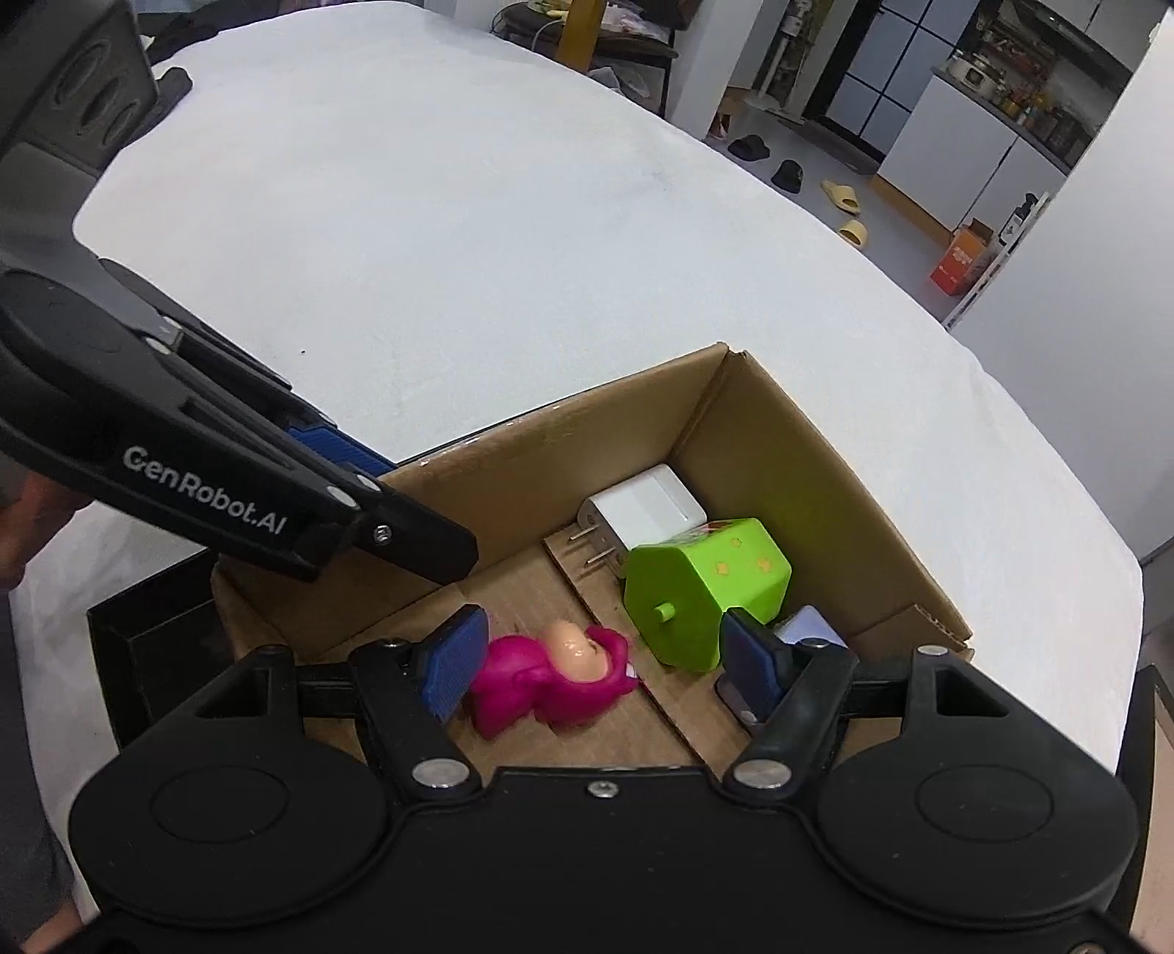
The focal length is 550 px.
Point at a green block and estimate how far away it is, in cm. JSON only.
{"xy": [682, 581], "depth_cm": 20.6}
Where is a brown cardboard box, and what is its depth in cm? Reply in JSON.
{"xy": [706, 412], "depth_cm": 23.6}
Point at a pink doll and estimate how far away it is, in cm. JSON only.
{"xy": [569, 674], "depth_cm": 19.3}
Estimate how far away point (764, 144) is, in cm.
198.8
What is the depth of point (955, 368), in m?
0.484
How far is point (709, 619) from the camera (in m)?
0.198
